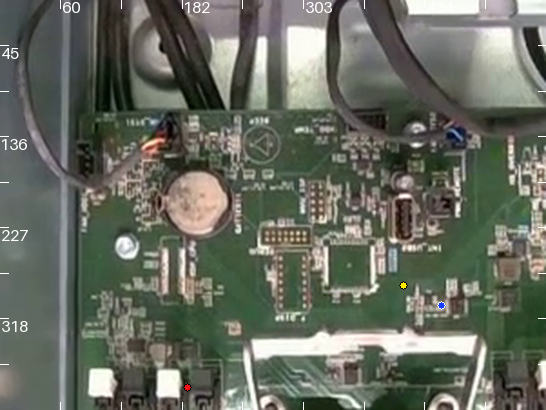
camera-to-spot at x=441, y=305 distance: 9 inches
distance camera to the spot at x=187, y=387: 9 inches
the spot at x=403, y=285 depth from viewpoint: 9 inches
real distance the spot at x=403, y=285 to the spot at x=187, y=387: 3 inches
